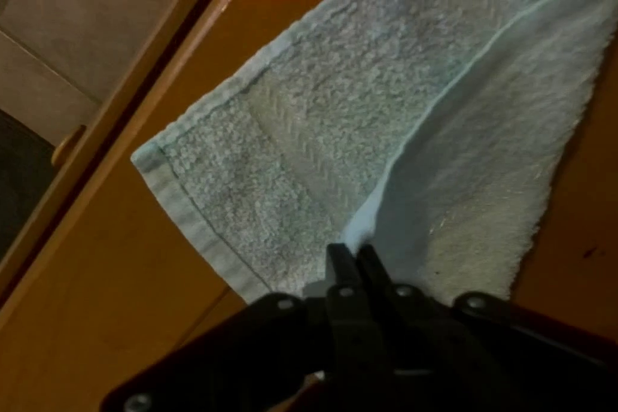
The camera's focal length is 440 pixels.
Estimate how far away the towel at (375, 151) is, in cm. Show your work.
True size ~ 19.4 cm
Edge pixels: (135, 151), (563, 151)
Apparent size = 563 - 135 = 428 px
Depth = focal length * true size / apparent size = 440 * 19.4 / 428 = 19.9 cm
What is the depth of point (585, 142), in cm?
20.4
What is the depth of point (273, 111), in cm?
19.4
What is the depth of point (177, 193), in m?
0.21
